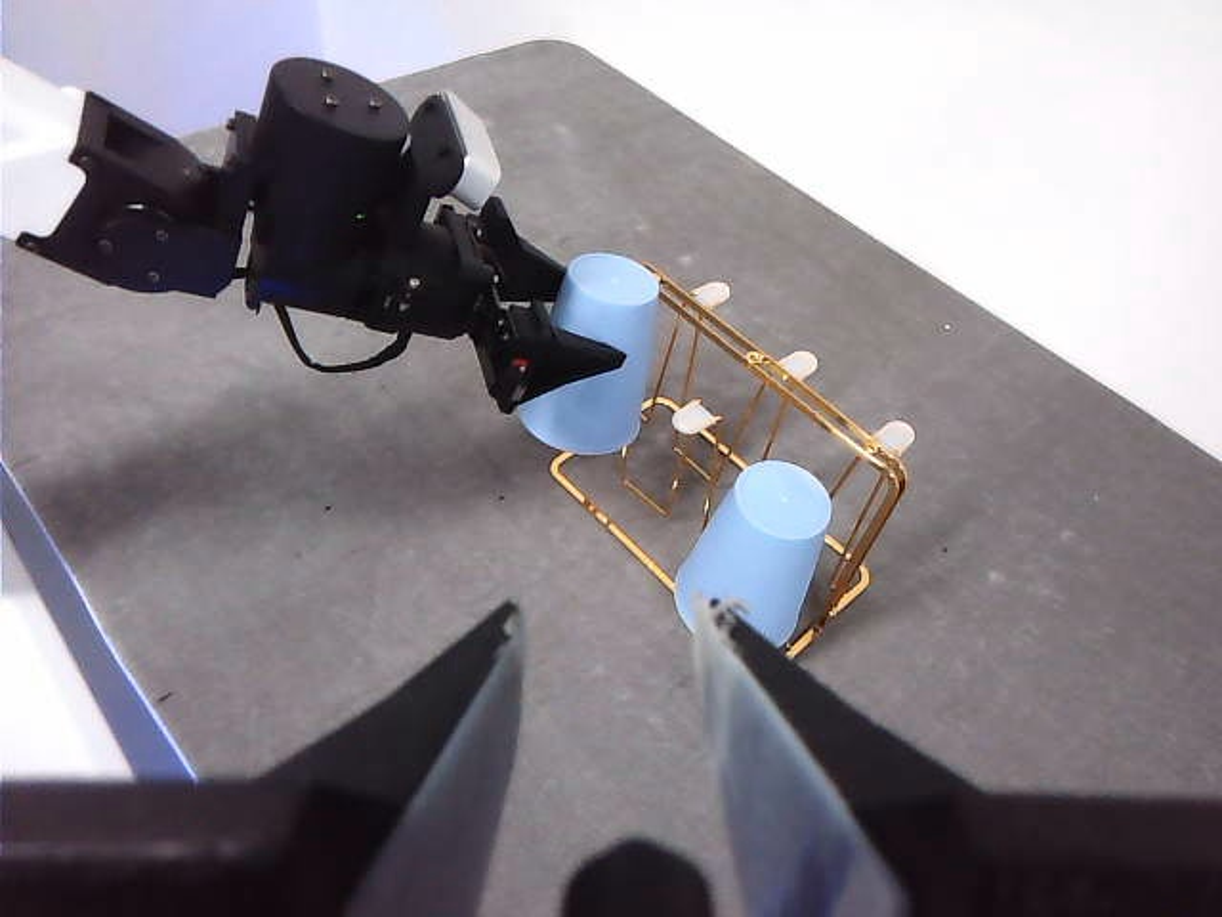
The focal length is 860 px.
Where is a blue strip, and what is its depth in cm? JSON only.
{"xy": [155, 755], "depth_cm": 49.1}
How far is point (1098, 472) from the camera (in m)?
0.730
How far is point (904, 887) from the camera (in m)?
0.067
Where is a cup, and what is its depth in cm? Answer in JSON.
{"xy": [608, 295], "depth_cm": 47.0}
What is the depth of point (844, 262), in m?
0.872
